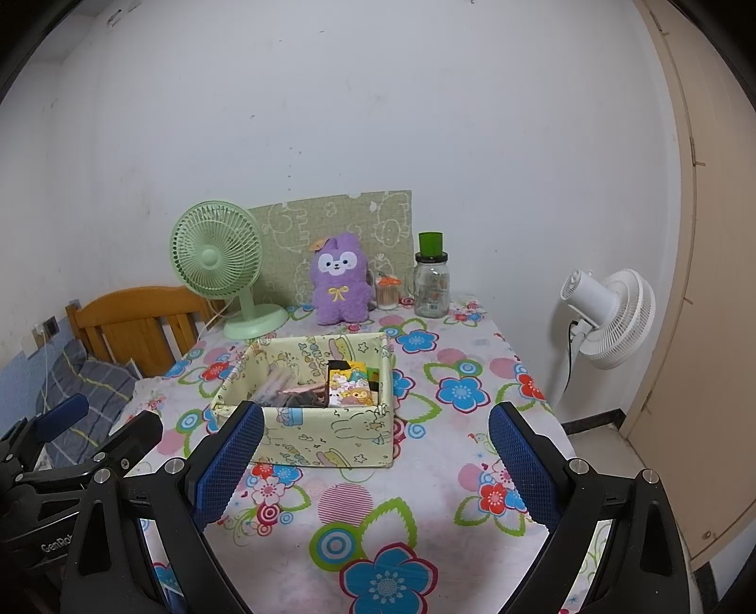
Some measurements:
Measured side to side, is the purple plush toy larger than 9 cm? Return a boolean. true
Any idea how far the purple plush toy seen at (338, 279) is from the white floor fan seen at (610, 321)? They're about 69.7 cm apart.
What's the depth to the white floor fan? That's 57.0 cm.
